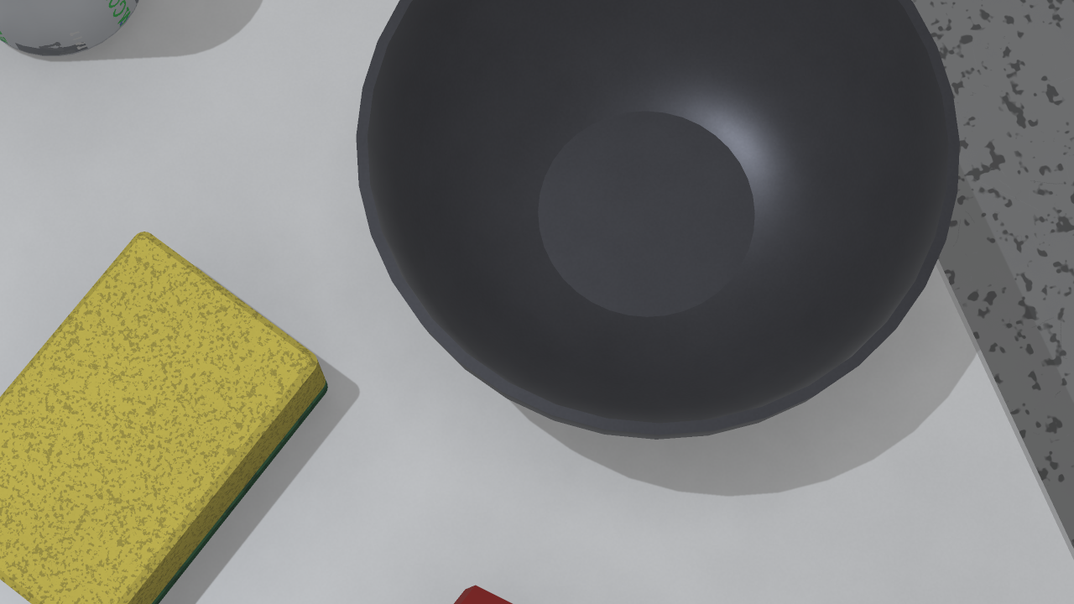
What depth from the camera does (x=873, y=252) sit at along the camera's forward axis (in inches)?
22.91

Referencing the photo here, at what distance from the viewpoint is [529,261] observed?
0.606 meters

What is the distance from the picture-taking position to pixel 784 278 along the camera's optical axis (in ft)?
1.976

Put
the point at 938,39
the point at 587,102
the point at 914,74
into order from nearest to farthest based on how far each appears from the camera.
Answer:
1. the point at 914,74
2. the point at 587,102
3. the point at 938,39

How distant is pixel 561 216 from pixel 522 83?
0.134 feet

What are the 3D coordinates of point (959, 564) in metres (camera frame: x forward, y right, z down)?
(0.587, 0.119, 0.074)

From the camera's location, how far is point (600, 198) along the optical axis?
0.612 meters

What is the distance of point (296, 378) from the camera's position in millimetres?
569

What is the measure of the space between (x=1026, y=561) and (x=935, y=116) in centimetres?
12.9

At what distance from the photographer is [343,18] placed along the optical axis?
633 mm

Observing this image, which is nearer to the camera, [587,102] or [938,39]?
[587,102]

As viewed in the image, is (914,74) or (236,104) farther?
(236,104)

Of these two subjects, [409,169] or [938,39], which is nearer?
[409,169]

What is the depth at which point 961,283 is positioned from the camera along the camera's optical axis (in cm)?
136.9

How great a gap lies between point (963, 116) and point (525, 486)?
0.878 metres

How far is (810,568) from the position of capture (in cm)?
58.6

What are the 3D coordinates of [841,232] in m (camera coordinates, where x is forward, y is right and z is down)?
(0.596, 0.087, -0.020)

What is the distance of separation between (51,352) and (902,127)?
24.3 centimetres

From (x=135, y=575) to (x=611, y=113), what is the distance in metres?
0.194

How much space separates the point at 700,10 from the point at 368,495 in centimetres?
17.1

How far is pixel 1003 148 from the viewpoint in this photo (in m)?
1.395

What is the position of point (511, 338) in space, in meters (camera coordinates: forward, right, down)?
(0.585, -0.007, 0.010)

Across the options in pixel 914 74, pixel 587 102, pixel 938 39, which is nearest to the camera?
pixel 914 74
